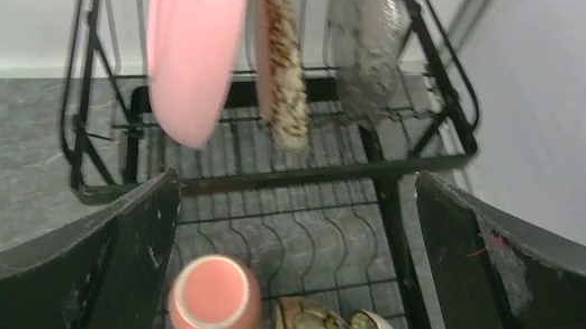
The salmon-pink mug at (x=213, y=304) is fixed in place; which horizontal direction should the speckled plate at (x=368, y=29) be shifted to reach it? Left.
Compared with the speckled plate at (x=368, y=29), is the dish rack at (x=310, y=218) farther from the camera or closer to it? Farther.
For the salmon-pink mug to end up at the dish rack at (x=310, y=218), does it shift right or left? Right.
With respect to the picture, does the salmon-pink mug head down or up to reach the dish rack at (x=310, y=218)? Up.
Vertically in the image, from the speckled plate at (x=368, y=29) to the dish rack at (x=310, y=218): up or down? Down.
